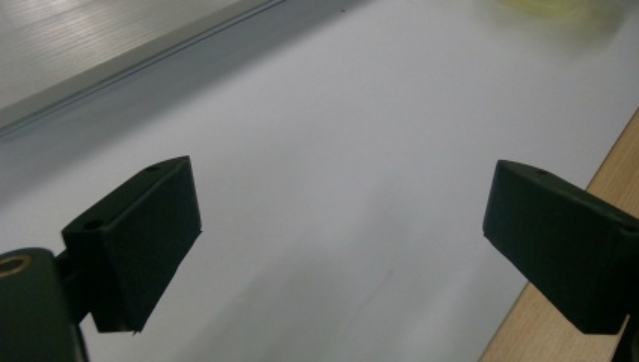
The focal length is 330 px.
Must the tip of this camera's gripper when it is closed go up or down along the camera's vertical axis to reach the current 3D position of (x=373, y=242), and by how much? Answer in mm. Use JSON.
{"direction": "down", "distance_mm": 26}

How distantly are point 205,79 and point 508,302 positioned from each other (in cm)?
20.3

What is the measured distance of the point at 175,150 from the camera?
0.570 ft

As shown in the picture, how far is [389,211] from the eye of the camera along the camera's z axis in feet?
0.523

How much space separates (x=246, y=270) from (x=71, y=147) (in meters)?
0.119

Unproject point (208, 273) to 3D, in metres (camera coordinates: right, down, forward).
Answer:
(-0.047, 0.039, 0.138)

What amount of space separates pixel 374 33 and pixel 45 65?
208 mm

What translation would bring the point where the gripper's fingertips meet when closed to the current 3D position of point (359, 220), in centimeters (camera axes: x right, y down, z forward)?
(0.9, 1.7, 4.4)

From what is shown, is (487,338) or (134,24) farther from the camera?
(134,24)

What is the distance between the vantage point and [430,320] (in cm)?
13.2

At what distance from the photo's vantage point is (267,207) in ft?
0.517

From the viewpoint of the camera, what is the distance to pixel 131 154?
171 mm

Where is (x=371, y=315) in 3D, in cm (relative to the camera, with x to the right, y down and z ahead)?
(2.1, 5.5, 13.2)

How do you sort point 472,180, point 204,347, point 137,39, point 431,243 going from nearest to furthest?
1. point 204,347
2. point 431,243
3. point 472,180
4. point 137,39

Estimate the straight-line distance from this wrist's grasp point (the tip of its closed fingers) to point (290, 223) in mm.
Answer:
51

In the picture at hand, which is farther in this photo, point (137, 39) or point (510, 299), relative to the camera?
point (137, 39)

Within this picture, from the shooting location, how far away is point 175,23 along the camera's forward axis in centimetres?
21.0

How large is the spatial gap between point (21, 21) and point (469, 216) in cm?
28.8

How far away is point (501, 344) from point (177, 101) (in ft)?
0.686

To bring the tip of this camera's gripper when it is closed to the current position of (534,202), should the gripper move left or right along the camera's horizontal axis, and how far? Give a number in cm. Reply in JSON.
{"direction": "right", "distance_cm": 4.3}

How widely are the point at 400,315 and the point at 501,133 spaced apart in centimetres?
12.6

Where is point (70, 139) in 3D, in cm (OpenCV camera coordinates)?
(-13.4, -2.2, 17.4)

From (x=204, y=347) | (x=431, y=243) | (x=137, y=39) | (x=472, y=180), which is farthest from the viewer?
(x=137, y=39)

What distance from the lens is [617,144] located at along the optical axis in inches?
8.07

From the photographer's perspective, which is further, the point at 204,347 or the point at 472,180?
the point at 472,180

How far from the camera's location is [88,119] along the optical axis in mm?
182

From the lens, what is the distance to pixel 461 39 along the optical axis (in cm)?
24.2
